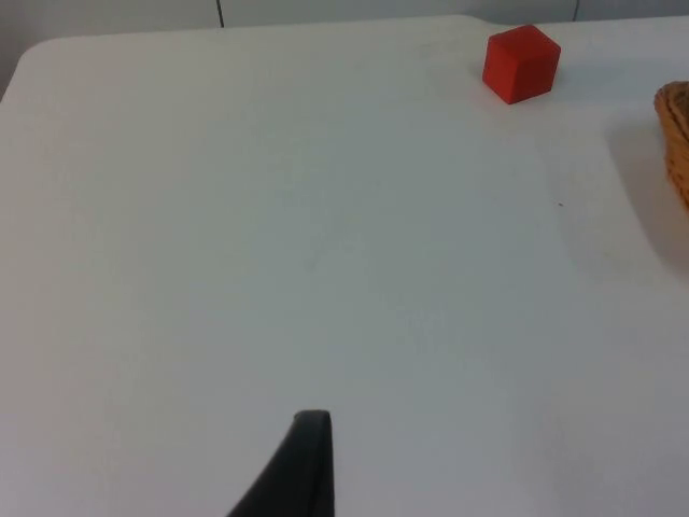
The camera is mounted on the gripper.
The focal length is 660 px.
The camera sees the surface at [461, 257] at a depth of 20in.
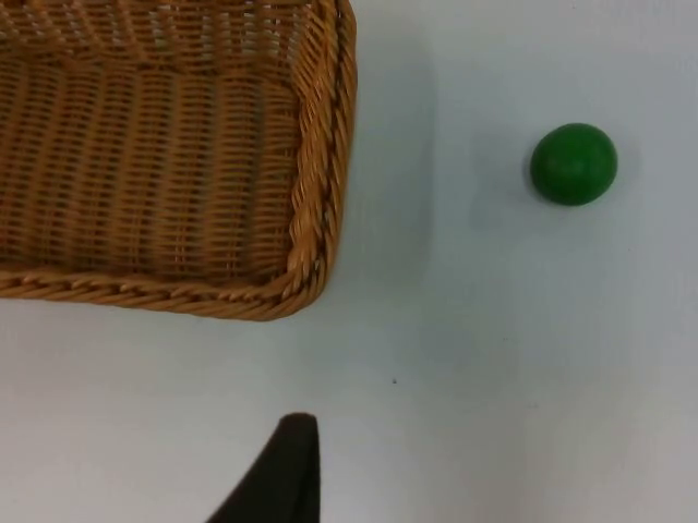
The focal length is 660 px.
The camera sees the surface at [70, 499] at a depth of 13in.
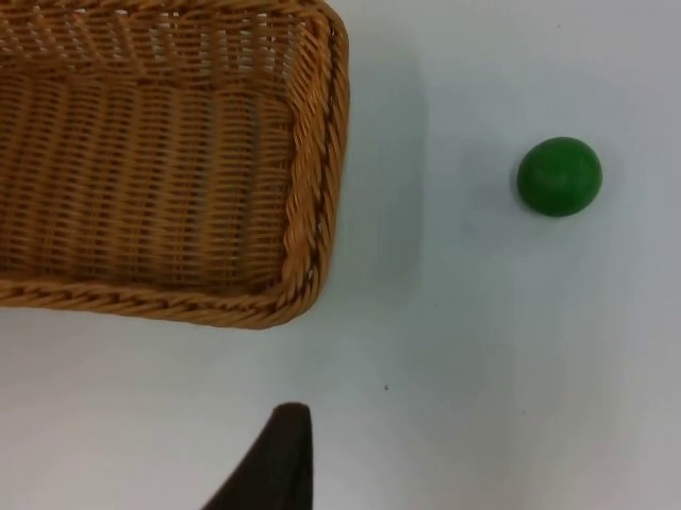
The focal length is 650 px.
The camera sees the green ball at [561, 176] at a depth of 13in.
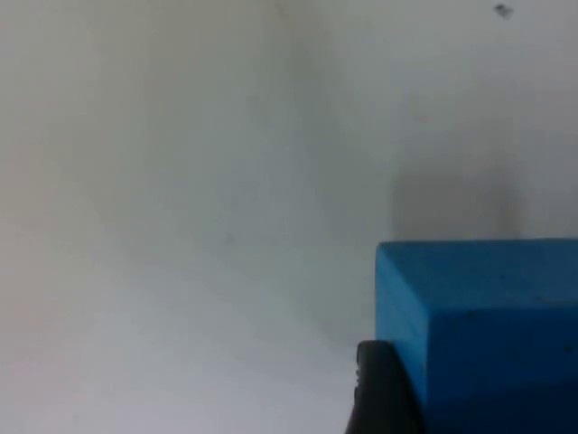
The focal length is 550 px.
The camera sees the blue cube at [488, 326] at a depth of 4in.
